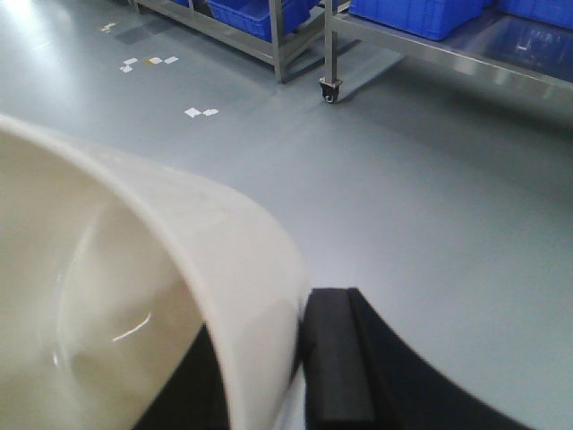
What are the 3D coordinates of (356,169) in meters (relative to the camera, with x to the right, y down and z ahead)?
(0.271, -0.104, 1.581)

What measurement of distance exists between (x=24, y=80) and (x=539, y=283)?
7.877 feet

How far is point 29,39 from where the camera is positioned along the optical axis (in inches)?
101.17

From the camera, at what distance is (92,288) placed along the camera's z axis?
0.190 meters

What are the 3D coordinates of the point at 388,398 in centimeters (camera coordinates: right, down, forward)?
(1.8, 3.4, 7.5)

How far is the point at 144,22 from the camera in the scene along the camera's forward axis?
2626 millimetres

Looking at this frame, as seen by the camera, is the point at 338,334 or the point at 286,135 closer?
the point at 338,334

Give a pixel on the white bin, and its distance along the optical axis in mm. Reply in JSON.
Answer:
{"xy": [135, 296], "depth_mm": 190}

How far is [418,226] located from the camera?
4.498 feet

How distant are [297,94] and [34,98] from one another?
1.251m

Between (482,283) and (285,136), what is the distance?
0.904 meters

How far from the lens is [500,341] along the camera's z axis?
108.9 cm

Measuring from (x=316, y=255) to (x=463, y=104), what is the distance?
989 millimetres

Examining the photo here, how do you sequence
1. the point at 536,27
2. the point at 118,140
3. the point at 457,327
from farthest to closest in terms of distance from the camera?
1. the point at 118,140
2. the point at 536,27
3. the point at 457,327

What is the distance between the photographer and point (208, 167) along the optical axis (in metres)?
1.653

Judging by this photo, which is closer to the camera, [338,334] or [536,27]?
[338,334]

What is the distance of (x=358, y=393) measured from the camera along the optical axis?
0.279 feet

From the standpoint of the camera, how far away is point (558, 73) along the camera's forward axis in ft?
4.203
